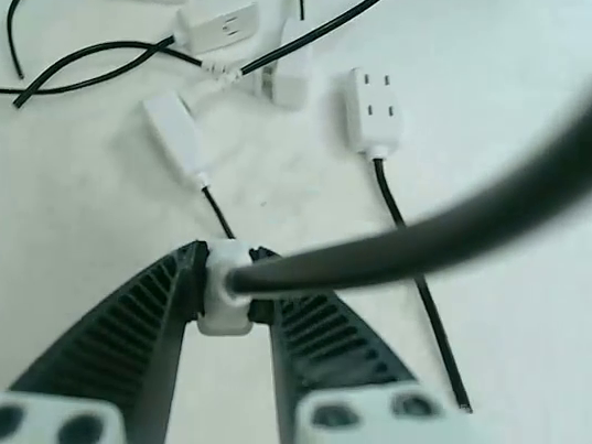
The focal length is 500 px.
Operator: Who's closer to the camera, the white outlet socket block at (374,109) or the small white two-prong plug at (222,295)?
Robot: The nearer one is the small white two-prong plug.
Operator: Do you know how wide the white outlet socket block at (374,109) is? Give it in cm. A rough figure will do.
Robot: Looks like 3 cm.
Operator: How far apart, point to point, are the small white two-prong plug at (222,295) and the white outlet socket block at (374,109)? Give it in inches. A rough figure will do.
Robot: I get 7 in.
